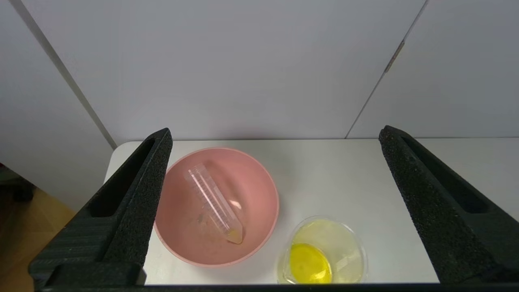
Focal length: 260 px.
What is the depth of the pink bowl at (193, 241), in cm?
31.8
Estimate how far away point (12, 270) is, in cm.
96.7
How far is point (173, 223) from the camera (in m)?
0.33
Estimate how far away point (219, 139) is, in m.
0.45
